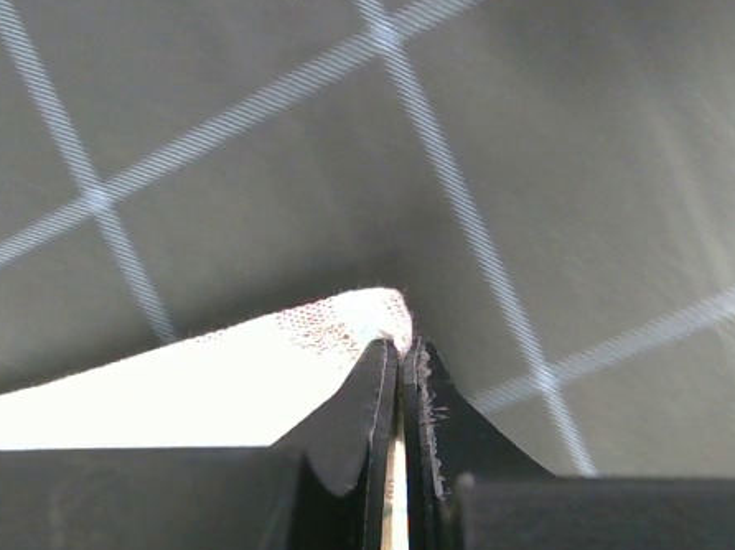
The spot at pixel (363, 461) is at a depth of 79 mm.
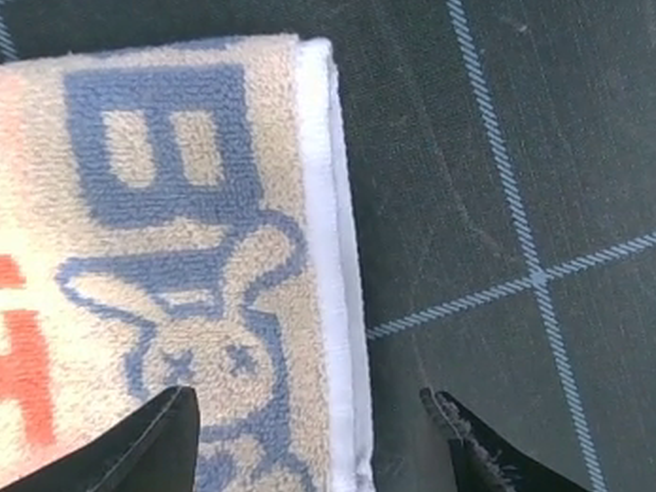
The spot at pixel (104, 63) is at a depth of 162 mm.
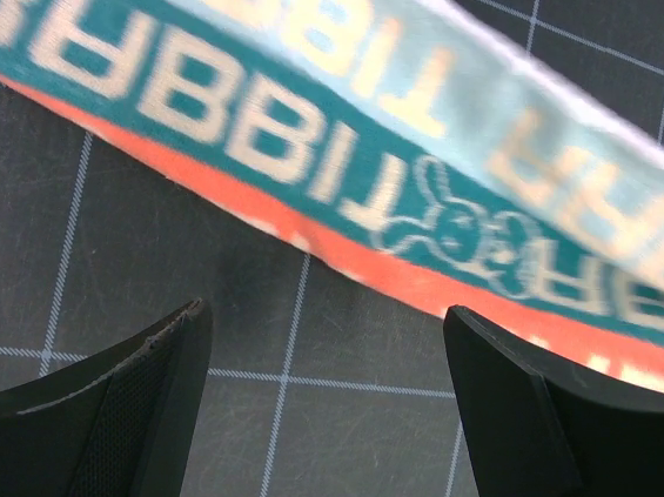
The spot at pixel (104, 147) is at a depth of 200 mm.
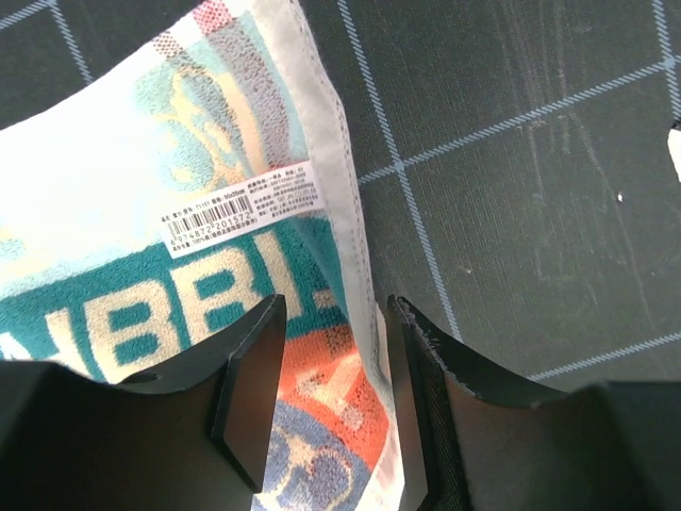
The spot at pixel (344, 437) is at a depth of 185 mm.
